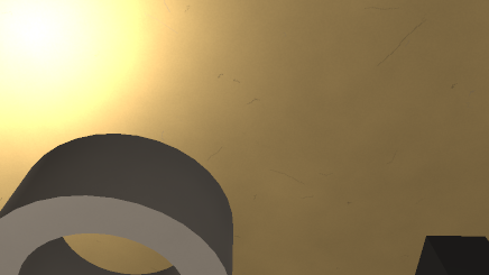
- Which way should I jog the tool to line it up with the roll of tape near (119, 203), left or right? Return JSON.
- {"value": "left"}
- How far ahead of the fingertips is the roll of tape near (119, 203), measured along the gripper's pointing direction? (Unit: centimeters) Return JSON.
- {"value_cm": 7.4}
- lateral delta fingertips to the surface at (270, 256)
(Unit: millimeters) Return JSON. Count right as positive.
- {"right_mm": 30}
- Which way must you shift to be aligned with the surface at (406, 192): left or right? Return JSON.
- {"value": "right"}
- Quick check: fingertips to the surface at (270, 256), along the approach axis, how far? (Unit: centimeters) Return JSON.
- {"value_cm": 12.4}
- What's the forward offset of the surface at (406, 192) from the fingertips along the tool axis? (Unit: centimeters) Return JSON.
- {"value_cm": 12.2}
